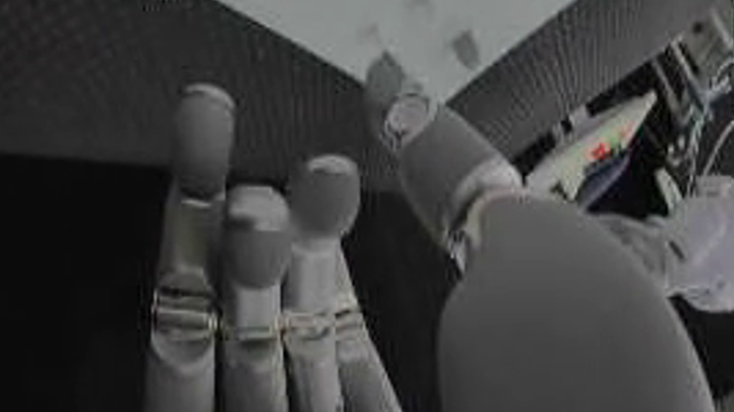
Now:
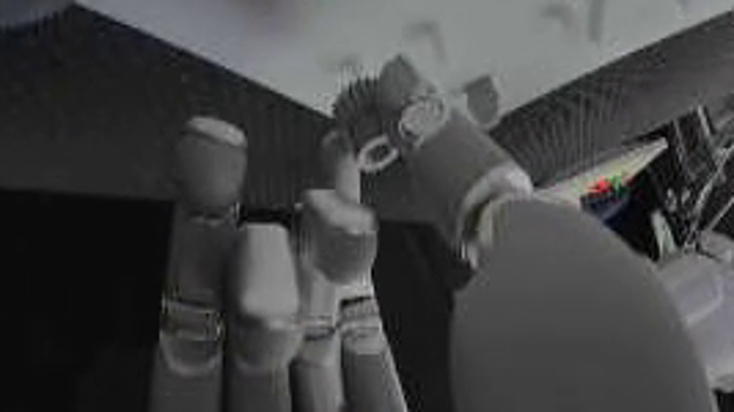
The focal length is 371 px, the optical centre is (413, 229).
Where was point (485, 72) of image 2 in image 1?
[466, 28]
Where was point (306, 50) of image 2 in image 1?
[342, 23]
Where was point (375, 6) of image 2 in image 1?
out of view
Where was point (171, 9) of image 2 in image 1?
out of view
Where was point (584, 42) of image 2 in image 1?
out of view
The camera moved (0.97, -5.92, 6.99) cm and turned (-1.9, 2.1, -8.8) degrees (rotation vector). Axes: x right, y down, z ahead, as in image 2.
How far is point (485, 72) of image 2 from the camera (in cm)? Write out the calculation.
Same point in image 1: (466, 28)
Lens distortion: too large to triangulate
Depth by eye ≈ 22.0 cm
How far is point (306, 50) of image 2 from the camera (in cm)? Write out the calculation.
Same point in image 1: (342, 23)
Lens distortion: too large to triangulate
Depth by eye ≈ 14.9 cm
